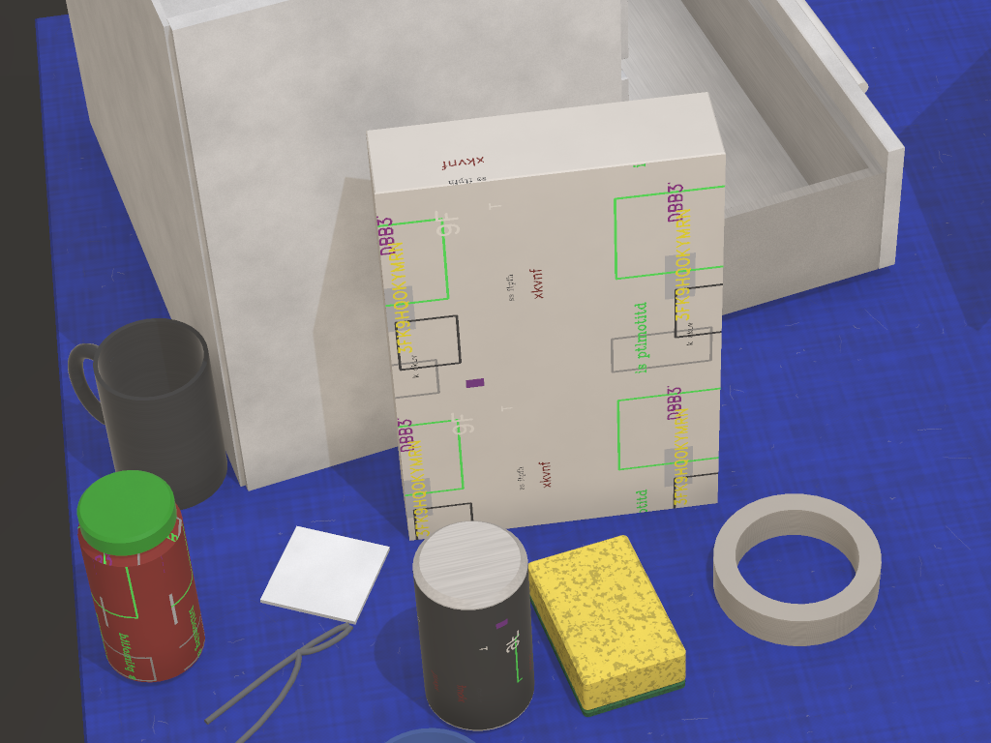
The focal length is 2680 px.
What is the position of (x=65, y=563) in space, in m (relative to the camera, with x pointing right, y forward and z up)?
(-0.414, 2.582, -0.185)

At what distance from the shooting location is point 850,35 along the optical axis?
203.7cm

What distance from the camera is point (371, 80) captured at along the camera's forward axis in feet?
5.056

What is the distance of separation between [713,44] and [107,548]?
2.293 feet

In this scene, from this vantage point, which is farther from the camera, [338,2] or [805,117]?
[805,117]

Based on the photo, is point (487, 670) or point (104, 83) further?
point (104, 83)

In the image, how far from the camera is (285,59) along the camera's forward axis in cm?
150.8

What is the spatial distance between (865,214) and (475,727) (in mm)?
460

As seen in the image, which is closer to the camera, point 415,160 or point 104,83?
point 415,160

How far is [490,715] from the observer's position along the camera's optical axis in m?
1.581

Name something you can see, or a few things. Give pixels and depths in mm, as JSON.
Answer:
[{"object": "can", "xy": [474, 624], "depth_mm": 1519}, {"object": "tile", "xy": [325, 575], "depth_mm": 1682}]

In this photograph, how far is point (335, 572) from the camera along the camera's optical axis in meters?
1.683

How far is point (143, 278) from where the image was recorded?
1883mm

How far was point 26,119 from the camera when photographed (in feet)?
10.004

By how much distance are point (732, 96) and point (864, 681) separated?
53.3cm

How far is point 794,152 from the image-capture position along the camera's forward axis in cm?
190.9

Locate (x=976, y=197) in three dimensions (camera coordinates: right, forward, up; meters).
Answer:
(0.342, 1.903, 0.123)

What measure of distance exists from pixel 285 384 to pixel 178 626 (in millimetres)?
176
